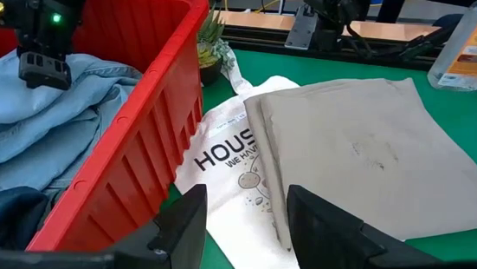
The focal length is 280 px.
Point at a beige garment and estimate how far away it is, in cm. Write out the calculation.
Location: (356, 144)
Opposite edges: (267, 175), (458, 147)
Size in the image = sqrt((458 - 267)**2 + (175 - 147)**2) = 193 px
True size ~ 27.3 cm
Distance from the camera = focal length * true size / size in the image = 280 * 27.3 / 193 = 39.6 cm
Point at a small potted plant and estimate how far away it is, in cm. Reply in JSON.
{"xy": [214, 49], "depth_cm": 54.2}
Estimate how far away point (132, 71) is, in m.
0.442
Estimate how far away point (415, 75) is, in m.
0.540
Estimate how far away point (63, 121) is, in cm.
38.4
